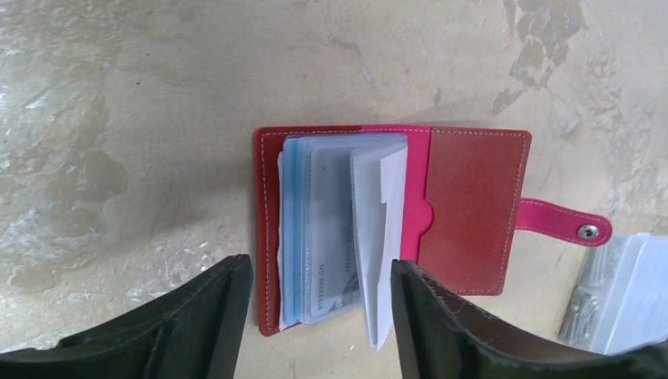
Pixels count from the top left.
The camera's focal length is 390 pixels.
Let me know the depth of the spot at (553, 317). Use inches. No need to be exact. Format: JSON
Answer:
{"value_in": 15}
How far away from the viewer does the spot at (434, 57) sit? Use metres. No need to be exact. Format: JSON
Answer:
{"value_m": 0.22}
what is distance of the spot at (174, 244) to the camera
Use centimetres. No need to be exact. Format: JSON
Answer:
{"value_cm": 17}
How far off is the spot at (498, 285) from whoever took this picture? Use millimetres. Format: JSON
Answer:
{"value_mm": 240}
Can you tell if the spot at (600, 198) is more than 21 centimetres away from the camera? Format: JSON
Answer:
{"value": true}
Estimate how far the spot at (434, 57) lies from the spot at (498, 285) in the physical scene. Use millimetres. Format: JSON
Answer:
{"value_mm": 145}
